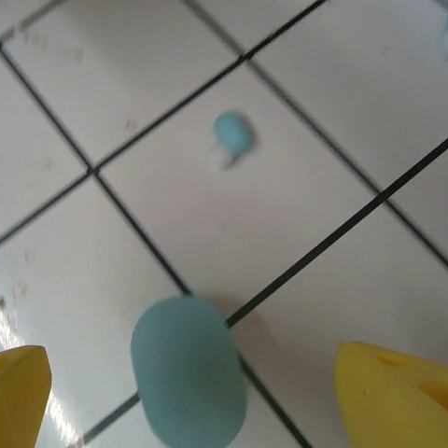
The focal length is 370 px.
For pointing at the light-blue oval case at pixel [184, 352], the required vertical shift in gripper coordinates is down.
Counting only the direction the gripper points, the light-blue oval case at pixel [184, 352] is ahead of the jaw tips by 1.6 inches.
